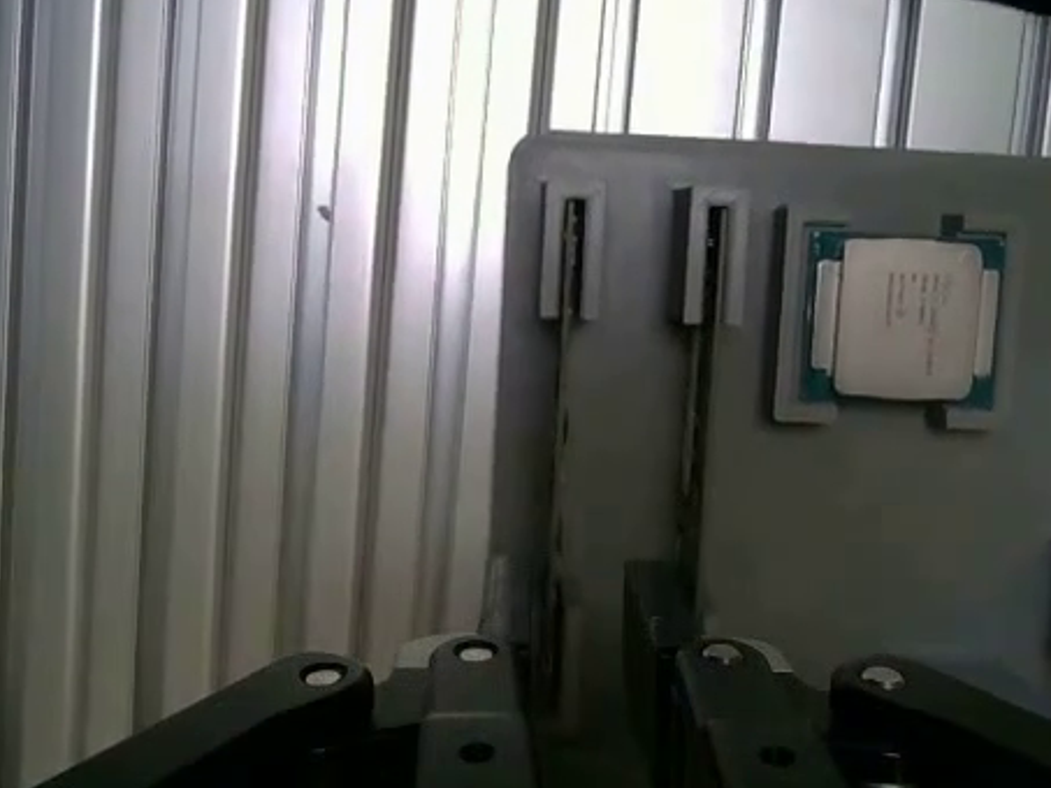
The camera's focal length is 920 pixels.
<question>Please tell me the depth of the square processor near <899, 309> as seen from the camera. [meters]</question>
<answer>0.239</answer>
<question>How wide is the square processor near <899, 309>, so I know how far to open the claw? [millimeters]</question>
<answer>52</answer>
